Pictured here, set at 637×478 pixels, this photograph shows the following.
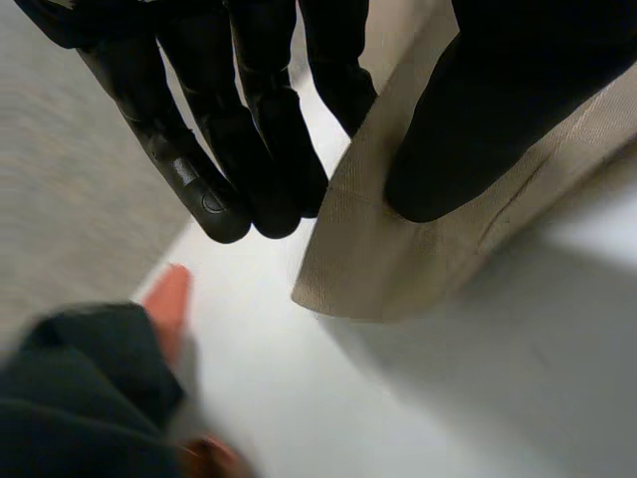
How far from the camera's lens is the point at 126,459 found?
12.0 centimetres

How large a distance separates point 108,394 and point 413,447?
125 mm

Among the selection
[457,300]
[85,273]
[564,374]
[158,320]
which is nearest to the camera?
[564,374]

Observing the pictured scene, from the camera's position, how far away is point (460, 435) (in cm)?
13.3

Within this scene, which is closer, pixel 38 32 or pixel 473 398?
pixel 473 398

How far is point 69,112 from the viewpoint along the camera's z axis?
1.600 feet

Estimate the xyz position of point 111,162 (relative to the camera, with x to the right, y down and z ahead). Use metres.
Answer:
(-0.280, -0.107, 0.523)

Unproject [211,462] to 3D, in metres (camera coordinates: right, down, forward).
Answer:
(-0.052, 0.107, 0.188)

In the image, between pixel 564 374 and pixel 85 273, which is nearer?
pixel 564 374

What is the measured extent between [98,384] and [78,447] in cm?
6.0

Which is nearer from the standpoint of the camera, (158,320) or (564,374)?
(564,374)

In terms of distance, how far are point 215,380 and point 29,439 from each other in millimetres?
158

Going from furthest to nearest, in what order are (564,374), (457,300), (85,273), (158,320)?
(85,273) > (158,320) > (457,300) > (564,374)

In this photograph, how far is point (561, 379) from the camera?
4.81 inches

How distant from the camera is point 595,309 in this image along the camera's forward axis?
0.128 m

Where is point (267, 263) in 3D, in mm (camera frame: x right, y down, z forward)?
(-41, 17, 311)

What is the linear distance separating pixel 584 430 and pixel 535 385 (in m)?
0.018

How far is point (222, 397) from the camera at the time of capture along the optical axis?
243mm

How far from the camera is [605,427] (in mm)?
108

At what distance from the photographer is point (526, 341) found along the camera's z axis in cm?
13.7

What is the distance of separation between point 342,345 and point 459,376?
67mm

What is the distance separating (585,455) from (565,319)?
4.2cm

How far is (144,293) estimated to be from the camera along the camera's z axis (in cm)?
54.9
